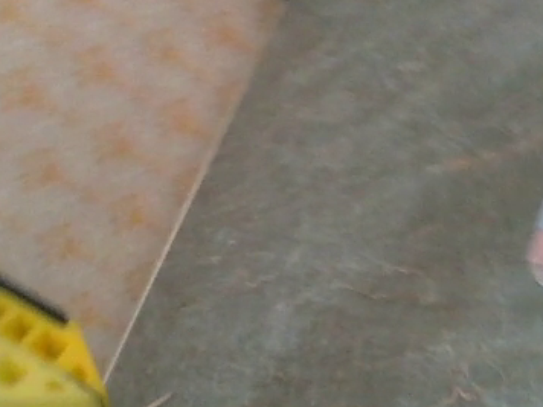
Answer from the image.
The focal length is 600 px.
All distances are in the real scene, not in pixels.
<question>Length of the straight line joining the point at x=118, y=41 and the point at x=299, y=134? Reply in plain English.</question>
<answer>They're about 0.307m apart.</answer>
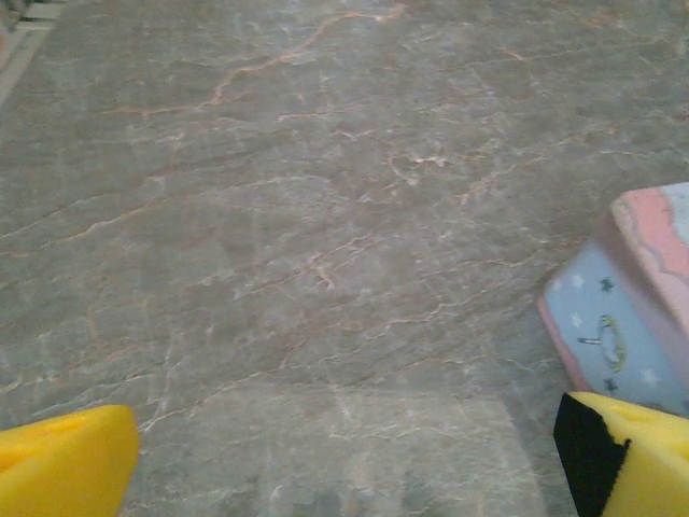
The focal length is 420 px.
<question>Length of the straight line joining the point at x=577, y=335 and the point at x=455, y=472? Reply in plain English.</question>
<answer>They're about 0.081m apart.</answer>
